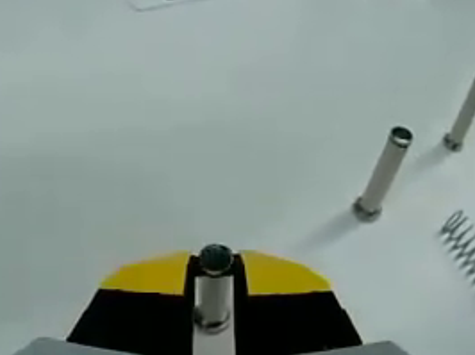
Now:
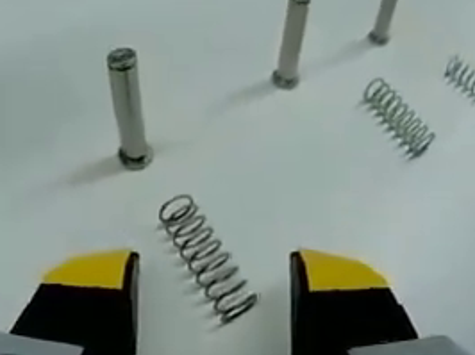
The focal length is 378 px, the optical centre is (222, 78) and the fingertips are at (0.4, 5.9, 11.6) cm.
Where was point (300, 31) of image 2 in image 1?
[394, 169]
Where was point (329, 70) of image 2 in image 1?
[407, 187]
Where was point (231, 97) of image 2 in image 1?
[314, 234]
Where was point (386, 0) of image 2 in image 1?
[466, 108]
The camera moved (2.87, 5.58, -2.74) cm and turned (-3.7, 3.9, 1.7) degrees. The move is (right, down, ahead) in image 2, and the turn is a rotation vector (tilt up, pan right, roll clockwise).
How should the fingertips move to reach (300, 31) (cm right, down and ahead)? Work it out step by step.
Match in image 1: (394, 169)
Lens distortion: too large to triangulate
Depth ≈ 20.2 cm
Right of the camera ≈ 4.3 cm
Down from the camera ≈ -2.6 cm
From the fingertips = (right, down, depth) - fingertips = (4.3, -2.6, 20.2) - (0.4, 5.9, 11.6) = (3.9, -8.5, 8.6) cm
Between the fingers? no
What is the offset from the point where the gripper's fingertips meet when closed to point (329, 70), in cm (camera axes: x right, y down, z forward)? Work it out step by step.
Match in image 1: (407, 187)
Lens distortion: too large to triangulate
Depth ≈ 24.0 cm
Right of the camera ≈ 7.0 cm
Down from the camera ≈ -0.6 cm
From the fingertips = (right, down, depth) - fingertips = (7.0, -0.6, 24.0) - (0.4, 5.9, 11.6) = (6.6, -6.5, 12.4) cm
Between the fingers? no
